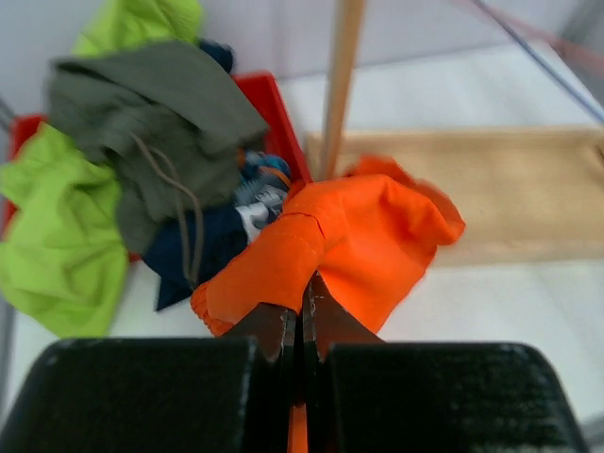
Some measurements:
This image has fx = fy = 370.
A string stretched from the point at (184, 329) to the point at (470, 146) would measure 57.4 centimetres.
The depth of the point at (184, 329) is 51.7 centimetres.
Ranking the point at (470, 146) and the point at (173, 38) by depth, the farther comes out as the point at (470, 146).
